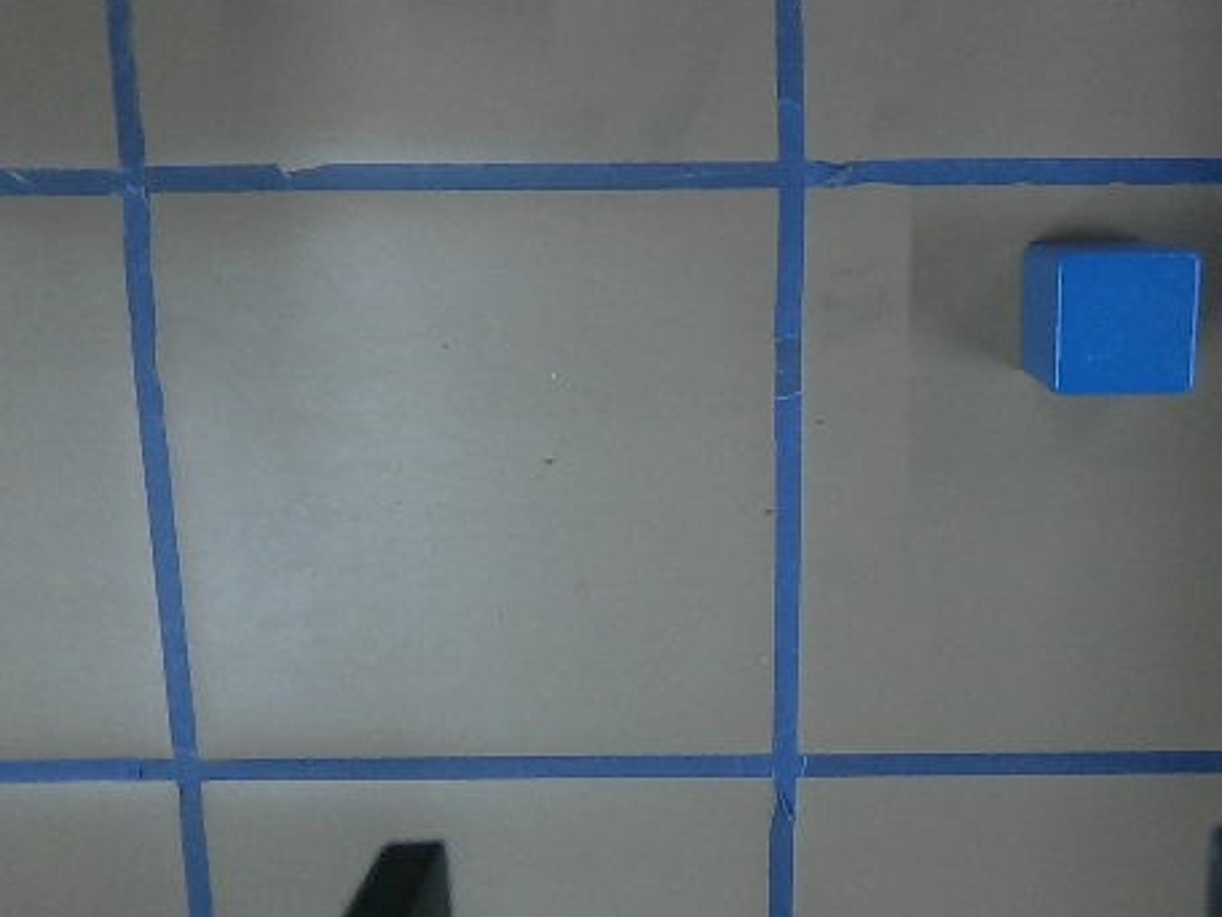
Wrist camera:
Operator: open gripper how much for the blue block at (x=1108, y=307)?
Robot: 6.1 centimetres
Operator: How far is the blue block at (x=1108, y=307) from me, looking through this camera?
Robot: 42.5 centimetres
